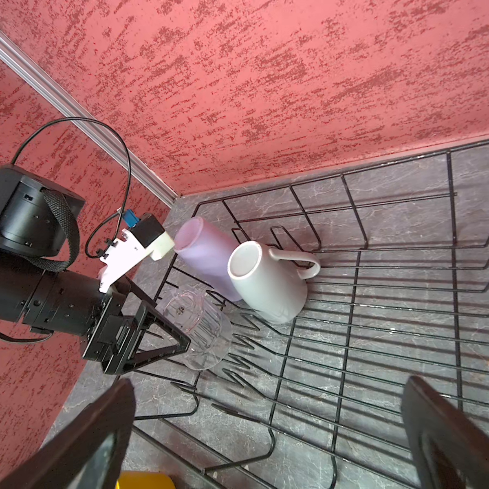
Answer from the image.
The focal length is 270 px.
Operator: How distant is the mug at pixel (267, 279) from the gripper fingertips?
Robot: about 0.240 meters
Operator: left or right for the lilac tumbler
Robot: left
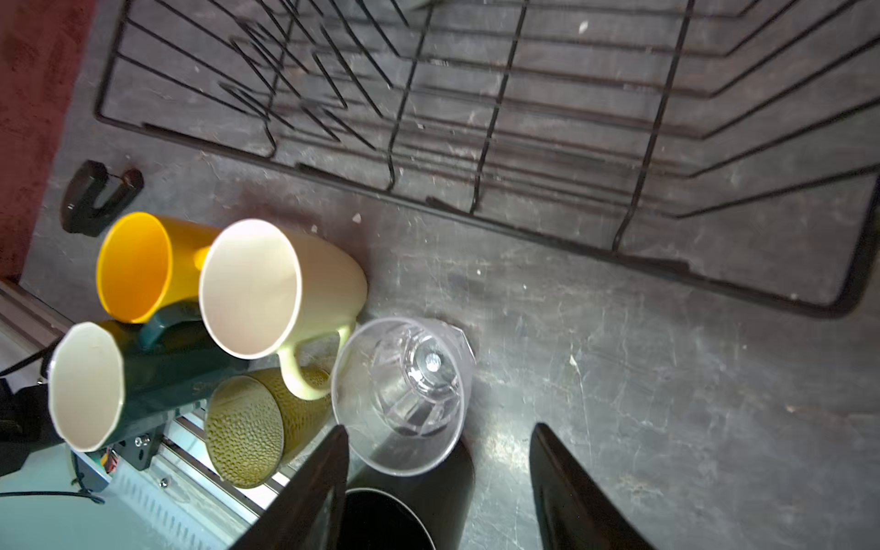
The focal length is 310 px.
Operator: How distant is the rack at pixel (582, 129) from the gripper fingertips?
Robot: about 0.240 meters
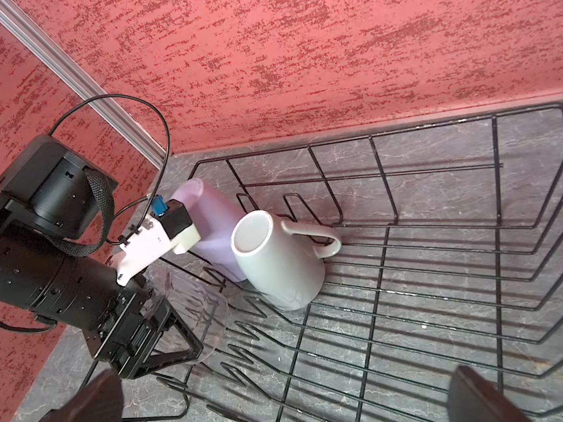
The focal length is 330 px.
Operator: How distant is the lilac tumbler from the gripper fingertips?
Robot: about 0.319 meters
